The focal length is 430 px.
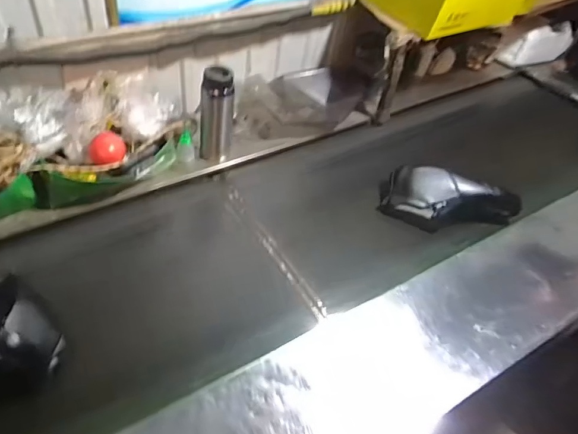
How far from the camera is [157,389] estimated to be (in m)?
0.96

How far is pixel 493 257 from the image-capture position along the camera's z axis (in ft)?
3.23

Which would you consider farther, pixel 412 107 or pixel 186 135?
pixel 412 107

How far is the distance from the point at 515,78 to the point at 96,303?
4.479 ft

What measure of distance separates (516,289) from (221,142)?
2.405 feet

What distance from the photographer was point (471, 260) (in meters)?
0.98

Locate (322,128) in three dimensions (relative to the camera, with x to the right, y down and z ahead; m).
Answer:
(0.083, -0.240, 1.190)

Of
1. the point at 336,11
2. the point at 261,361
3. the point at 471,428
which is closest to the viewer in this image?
the point at 261,361

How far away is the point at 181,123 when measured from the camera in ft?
3.23

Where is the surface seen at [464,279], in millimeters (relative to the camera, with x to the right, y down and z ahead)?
(364, 134, 956)

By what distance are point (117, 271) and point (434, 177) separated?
0.80 meters

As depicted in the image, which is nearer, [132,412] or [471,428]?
[132,412]

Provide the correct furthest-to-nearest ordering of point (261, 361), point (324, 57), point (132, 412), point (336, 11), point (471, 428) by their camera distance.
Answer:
point (471, 428)
point (324, 57)
point (336, 11)
point (132, 412)
point (261, 361)

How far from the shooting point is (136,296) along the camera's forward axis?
998 millimetres

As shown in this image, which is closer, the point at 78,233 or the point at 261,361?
the point at 261,361

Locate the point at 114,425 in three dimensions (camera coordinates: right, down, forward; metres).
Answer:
(-0.399, 0.477, 0.921)

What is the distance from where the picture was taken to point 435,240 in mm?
1060

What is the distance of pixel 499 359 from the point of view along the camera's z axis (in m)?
0.83

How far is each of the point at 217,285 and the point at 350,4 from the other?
2.612 ft

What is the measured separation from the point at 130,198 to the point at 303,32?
0.65m

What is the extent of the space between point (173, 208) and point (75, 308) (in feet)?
1.10

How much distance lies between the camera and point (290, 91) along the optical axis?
1263 mm

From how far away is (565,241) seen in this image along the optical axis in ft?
3.84
